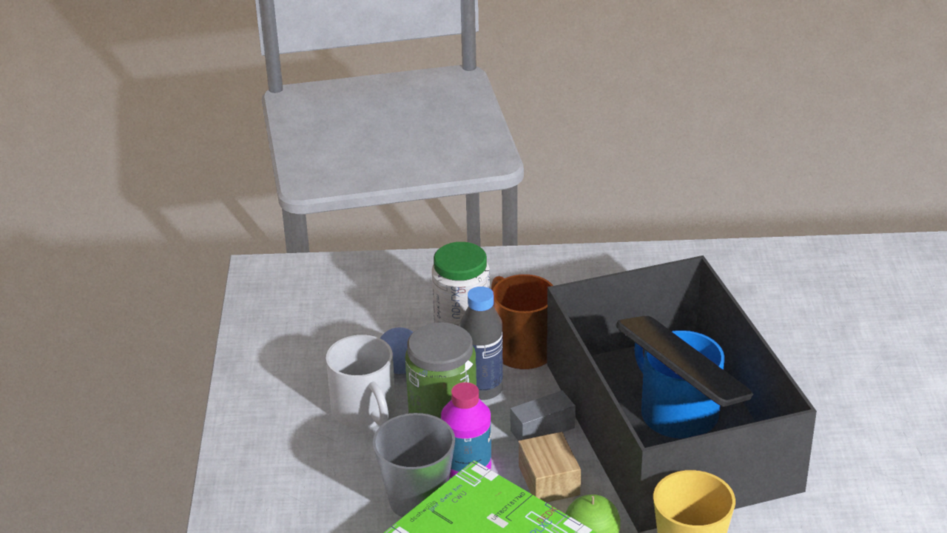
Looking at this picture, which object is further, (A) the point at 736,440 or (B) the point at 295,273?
(B) the point at 295,273

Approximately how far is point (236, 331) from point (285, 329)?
0.204ft

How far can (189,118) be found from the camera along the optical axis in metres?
3.922

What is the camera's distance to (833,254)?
2154mm

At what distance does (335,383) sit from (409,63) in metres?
2.343

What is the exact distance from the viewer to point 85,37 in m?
4.268

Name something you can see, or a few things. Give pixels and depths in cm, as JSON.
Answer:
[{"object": "bottle", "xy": [468, 427], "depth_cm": 177.2}, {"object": "jar", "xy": [437, 366], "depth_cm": 181.4}]

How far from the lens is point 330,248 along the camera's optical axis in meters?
3.470

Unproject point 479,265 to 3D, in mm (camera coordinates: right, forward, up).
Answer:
(8, 1936, 1)

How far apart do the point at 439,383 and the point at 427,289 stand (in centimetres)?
30.4

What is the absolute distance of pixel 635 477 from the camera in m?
1.718

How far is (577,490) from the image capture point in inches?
70.50

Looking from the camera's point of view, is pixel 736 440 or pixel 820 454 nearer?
pixel 736 440

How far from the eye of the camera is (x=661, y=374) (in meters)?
1.823

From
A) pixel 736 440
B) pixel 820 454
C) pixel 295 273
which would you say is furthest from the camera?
pixel 295 273

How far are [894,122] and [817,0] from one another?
641mm

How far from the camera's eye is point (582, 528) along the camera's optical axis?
66.03 inches

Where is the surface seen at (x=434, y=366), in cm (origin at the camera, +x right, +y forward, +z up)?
(-4.4, 181.4, -11.2)
